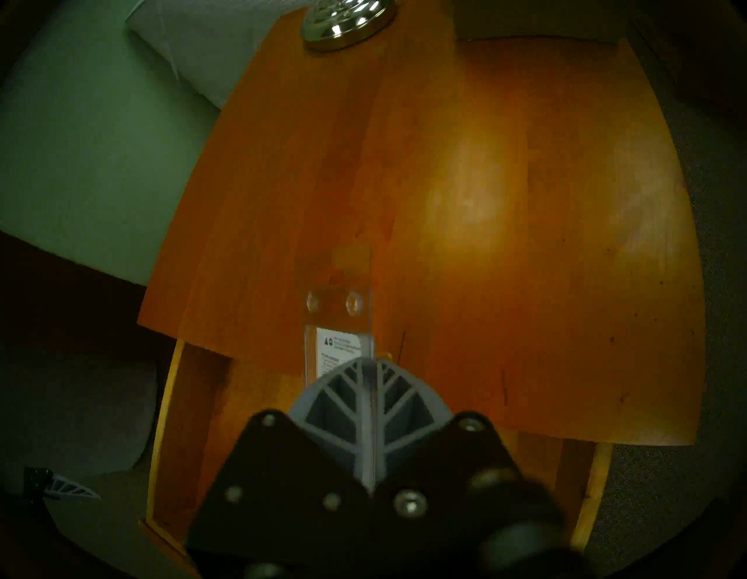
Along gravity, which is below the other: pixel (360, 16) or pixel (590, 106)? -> Pixel (590, 106) is lower.
